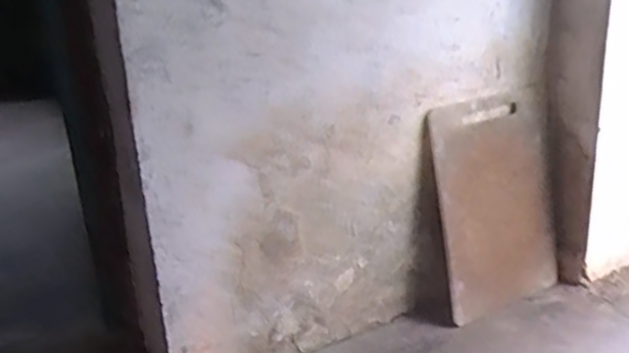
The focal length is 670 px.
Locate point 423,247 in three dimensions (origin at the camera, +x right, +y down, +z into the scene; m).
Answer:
(0.203, 0.133, 1.255)

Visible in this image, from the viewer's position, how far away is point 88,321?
4.434 feet

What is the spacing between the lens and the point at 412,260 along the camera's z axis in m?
1.251

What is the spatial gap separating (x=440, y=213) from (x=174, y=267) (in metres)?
0.484

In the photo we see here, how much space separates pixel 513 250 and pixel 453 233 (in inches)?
6.23

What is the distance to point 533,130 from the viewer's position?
1304mm

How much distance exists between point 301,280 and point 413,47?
43.5 cm

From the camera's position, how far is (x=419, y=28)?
43.91 inches

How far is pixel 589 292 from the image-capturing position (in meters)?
1.321

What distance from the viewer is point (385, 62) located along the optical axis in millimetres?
1110

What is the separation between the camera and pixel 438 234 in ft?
4.102

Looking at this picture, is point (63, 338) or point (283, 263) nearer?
point (283, 263)

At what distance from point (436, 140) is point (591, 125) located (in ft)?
0.964

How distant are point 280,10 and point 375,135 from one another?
0.274m

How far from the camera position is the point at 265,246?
1100mm

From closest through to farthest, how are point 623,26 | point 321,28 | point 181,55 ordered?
point 181,55 < point 321,28 < point 623,26

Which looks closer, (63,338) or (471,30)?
(471,30)

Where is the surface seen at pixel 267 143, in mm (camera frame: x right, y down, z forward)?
(-74, -52, 1048)

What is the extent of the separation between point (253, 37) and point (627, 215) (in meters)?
0.858

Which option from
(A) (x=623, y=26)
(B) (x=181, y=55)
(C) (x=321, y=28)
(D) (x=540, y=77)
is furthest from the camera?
(D) (x=540, y=77)

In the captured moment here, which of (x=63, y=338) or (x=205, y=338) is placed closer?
(x=205, y=338)

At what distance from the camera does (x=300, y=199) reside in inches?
43.57

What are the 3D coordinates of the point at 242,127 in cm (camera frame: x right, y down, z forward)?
(-10.8, -7.4, 101.0)
